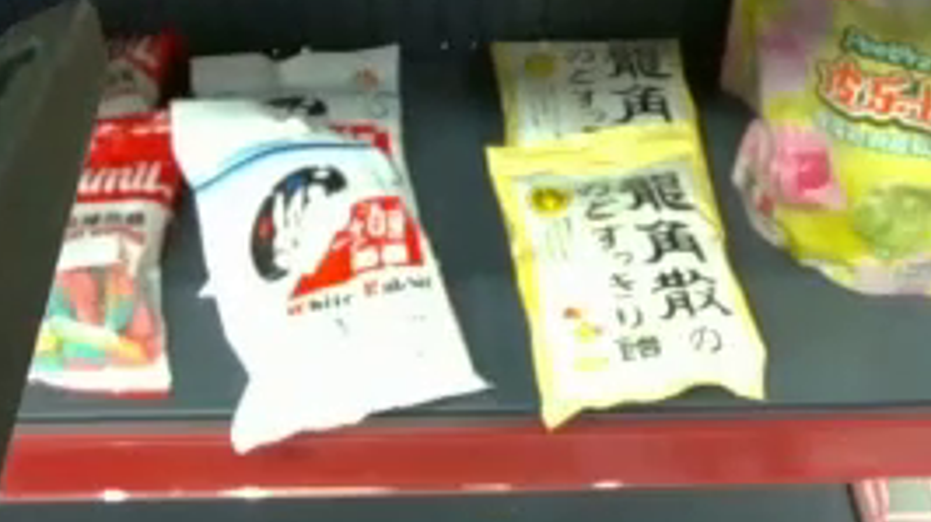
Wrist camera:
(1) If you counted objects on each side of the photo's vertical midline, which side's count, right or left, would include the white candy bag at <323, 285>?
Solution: left
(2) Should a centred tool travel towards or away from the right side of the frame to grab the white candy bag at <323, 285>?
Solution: away from
